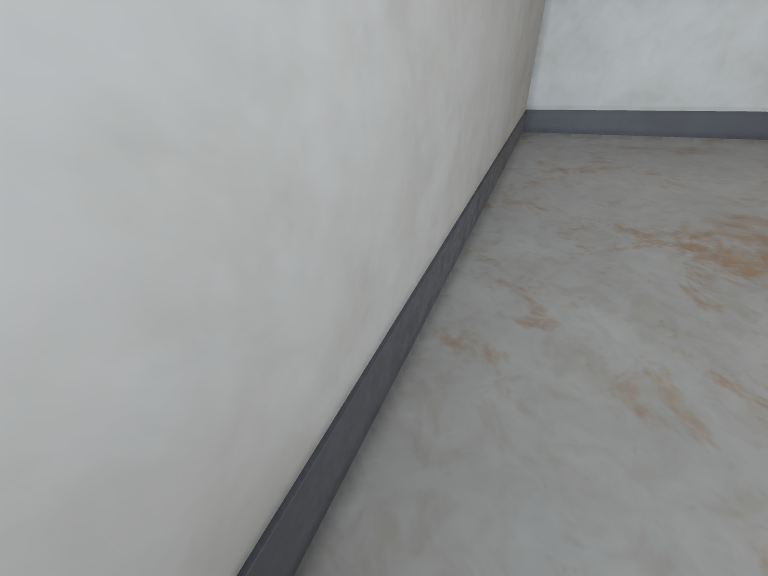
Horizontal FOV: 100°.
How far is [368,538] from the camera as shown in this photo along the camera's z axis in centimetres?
53.9

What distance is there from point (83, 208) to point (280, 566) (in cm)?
52.3

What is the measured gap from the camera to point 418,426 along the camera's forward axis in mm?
689

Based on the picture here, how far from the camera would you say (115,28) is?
0.18 meters

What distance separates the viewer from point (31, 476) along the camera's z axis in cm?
18.6

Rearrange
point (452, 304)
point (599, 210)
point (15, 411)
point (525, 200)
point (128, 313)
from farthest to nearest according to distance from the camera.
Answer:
point (525, 200)
point (599, 210)
point (452, 304)
point (128, 313)
point (15, 411)

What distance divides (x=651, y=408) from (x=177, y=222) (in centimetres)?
90.7

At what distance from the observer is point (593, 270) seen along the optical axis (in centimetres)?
108.6

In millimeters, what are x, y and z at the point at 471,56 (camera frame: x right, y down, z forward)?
(225, -595, 825)

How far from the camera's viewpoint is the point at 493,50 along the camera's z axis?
3.416ft

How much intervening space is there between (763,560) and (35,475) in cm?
88.8

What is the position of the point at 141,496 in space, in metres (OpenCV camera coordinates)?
(-0.190, 0.164, 0.252)

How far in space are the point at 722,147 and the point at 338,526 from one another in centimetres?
292.3

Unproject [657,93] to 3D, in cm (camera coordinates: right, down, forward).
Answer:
(184.2, -131.0, 216.3)

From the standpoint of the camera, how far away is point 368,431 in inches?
27.04

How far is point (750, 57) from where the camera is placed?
190.9 centimetres

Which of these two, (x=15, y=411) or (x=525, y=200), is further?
(x=525, y=200)

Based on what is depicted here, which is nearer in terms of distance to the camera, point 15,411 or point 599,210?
point 15,411

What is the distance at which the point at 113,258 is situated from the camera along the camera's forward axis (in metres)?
0.20

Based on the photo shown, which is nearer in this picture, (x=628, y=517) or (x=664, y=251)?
(x=628, y=517)

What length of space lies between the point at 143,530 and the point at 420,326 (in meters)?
0.71

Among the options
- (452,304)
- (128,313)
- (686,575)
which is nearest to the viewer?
(128,313)

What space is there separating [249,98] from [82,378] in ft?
0.77
